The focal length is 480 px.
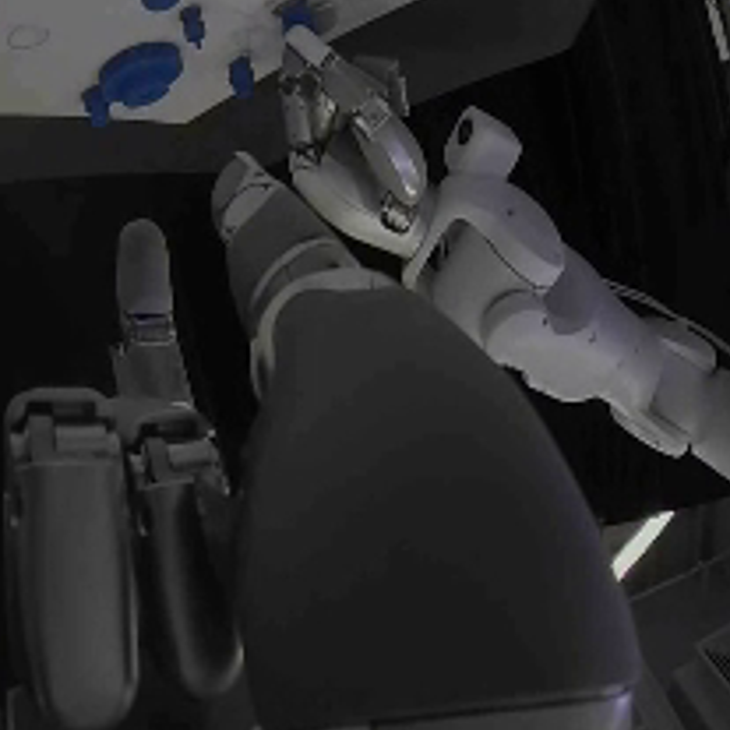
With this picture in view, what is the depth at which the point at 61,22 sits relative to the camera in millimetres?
191

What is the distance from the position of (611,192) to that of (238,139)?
40.25 inches

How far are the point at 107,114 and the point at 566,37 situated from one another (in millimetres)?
607

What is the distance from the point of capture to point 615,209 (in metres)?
1.177

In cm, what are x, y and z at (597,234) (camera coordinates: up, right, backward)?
(26.6, 62.6, -118.1)

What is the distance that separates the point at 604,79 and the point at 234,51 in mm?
1181

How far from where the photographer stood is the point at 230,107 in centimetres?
46.2

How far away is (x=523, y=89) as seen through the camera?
1129 millimetres

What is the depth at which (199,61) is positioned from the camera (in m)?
0.325

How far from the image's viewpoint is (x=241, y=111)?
49.1cm

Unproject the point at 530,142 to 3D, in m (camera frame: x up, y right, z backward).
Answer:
(0.445, 0.440, -1.143)

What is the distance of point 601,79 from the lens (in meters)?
1.133

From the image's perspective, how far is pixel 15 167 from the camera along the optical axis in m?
0.341

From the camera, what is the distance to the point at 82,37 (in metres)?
0.215

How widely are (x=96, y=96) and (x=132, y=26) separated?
71 mm

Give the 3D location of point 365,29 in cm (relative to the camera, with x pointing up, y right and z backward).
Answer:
(24.2, 1.0, -38.9)
